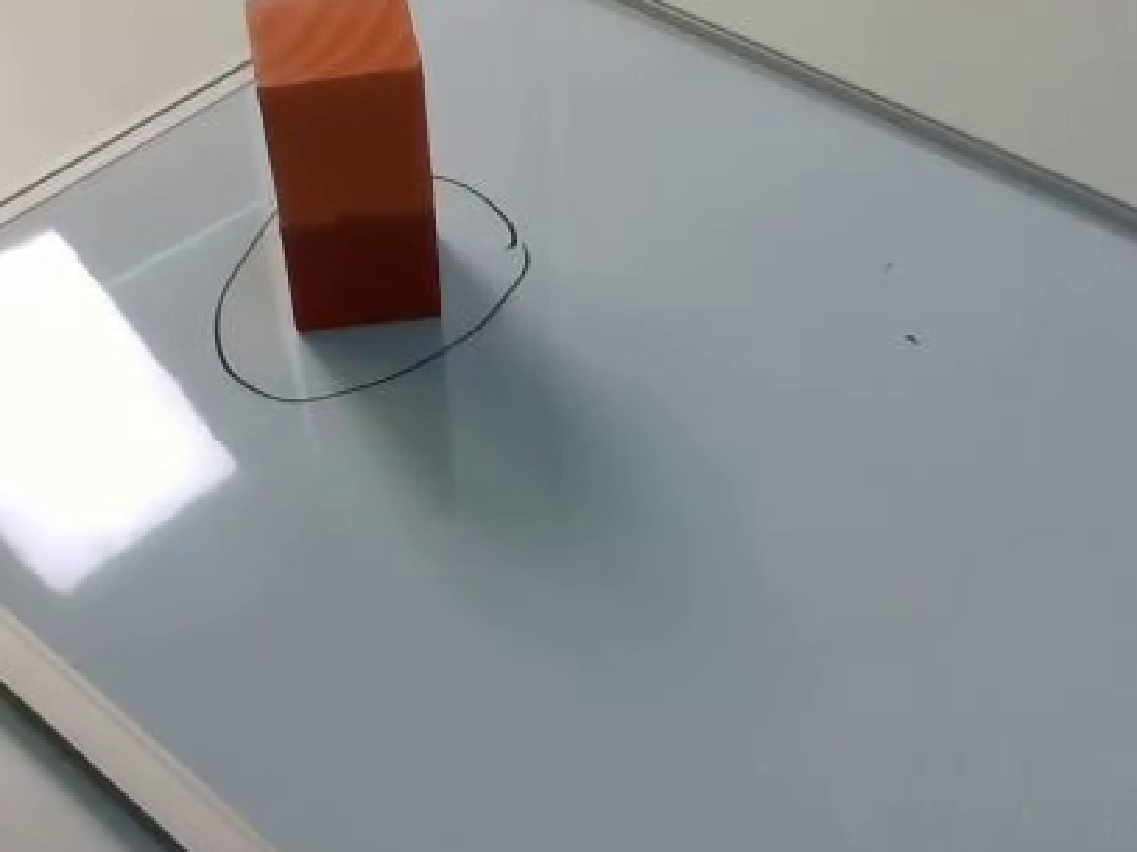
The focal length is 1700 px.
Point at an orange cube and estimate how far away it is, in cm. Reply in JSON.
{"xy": [333, 85], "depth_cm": 49.6}
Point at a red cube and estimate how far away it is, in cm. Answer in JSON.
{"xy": [361, 255], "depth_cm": 54.7}
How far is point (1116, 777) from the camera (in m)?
0.44
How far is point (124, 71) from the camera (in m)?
0.70
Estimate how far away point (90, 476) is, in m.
0.53
